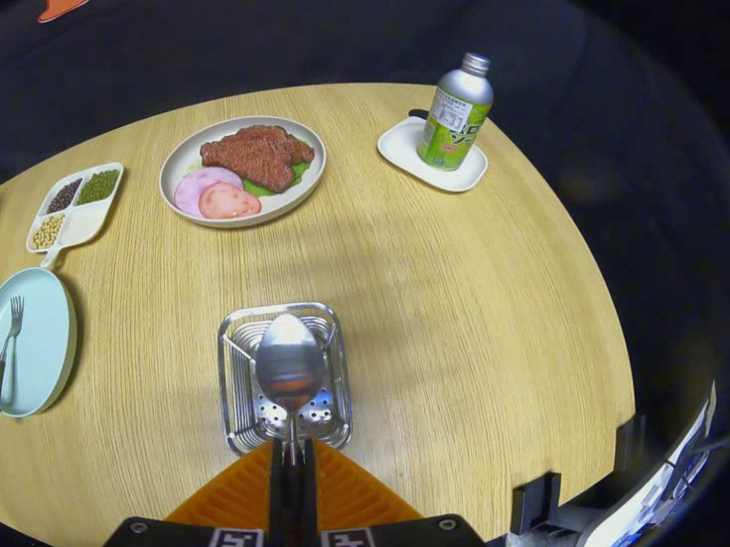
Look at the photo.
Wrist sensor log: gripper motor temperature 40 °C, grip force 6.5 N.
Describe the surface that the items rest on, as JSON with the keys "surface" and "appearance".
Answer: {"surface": "table", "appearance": "light wood grain with a curved edge"}
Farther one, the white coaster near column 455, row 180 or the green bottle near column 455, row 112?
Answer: the white coaster
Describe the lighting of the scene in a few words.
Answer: Bright tabletop, dark surroundings.
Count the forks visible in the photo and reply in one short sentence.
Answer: There is one fork visible.
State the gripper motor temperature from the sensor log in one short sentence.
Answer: The gripper motor temperature is 40 °C.
